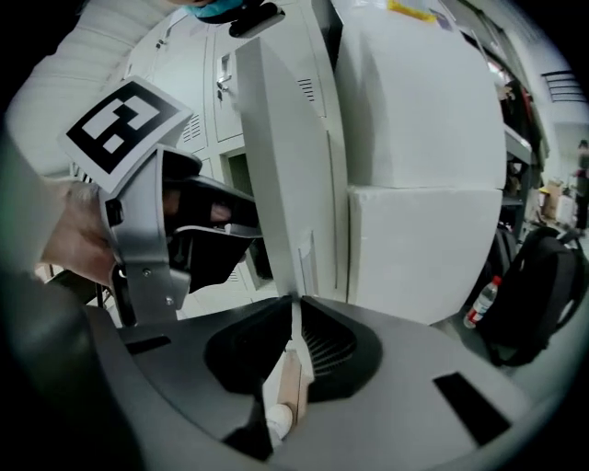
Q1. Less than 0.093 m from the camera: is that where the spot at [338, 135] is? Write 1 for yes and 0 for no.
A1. 0

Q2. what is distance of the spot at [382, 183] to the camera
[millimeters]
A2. 287 mm

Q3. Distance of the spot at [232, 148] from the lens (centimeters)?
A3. 28.3 cm

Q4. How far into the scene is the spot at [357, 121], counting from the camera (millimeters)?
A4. 255 mm

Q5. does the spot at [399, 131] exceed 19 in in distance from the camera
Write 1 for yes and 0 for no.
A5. 0

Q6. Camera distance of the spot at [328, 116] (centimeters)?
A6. 21.9 cm

